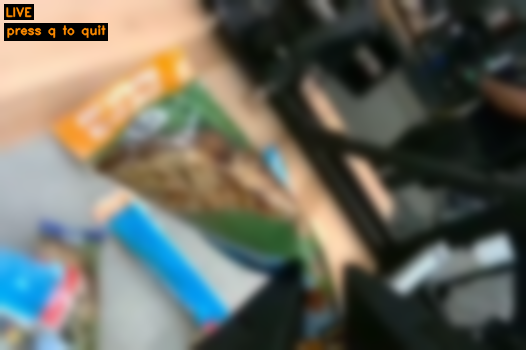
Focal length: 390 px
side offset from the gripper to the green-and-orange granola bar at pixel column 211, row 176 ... Left 3.1 centimeters
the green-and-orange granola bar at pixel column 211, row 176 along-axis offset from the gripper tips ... 0.8 centimeters
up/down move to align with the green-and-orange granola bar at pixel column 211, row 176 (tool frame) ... Up 2.9 centimeters
